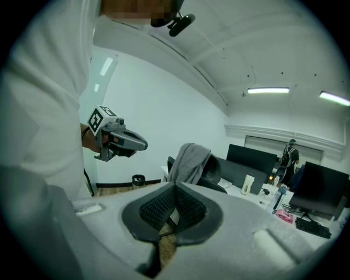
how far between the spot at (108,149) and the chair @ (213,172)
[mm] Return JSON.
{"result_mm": 524}
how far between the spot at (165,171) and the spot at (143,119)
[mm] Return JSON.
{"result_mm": 1155}
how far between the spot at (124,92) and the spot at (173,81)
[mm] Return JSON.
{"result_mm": 1228}
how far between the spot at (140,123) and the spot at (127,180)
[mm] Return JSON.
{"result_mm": 1260}
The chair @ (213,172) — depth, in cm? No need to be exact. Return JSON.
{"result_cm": 46}
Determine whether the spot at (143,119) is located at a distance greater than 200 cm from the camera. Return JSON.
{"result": false}
